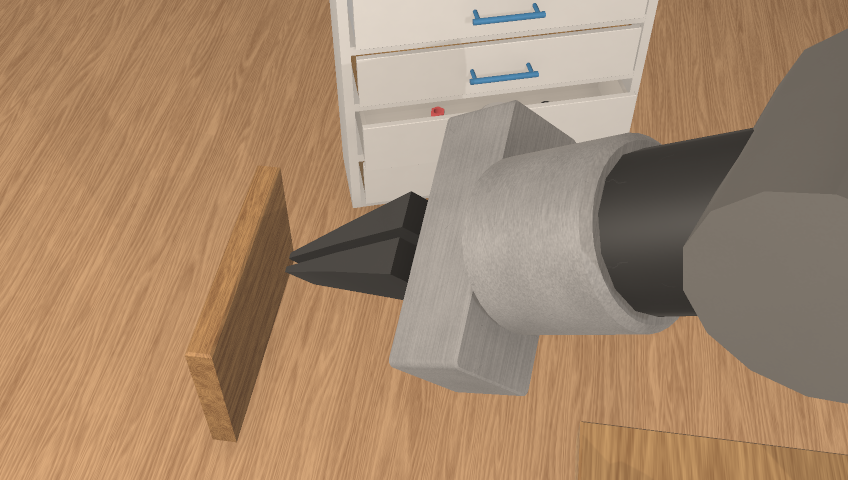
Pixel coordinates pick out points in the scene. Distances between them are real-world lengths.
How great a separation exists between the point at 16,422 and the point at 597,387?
3.212 feet

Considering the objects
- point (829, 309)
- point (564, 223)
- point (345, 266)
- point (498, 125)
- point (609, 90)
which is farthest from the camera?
point (609, 90)

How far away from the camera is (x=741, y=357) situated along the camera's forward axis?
0.871ft

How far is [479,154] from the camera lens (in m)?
0.36

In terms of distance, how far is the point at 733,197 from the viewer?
23.3cm

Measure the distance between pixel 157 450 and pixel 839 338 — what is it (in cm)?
141.7

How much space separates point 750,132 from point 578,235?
0.06 metres

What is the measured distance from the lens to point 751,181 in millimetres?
233

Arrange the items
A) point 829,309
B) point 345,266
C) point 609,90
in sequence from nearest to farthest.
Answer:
point 829,309 → point 345,266 → point 609,90

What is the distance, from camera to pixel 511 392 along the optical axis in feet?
1.15

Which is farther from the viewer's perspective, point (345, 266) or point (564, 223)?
point (345, 266)

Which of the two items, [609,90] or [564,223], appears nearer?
[564,223]

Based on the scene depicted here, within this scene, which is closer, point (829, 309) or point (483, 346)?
point (829, 309)

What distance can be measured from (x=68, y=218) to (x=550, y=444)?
41.28 inches

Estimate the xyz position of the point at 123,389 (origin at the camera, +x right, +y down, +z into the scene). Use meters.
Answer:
(-0.515, 0.256, 1.589)

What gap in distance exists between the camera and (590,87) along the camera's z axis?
190.1cm

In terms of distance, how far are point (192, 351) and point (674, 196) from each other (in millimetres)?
1156

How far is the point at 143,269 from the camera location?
1.77 metres

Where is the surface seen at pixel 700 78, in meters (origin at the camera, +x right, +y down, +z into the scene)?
(0.642, -0.375, 2.155)

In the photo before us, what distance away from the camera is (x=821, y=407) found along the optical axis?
5.140ft

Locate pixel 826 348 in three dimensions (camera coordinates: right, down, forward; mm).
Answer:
(106, 29, 245)

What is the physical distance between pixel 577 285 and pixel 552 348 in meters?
1.37

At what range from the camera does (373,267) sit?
0.38m
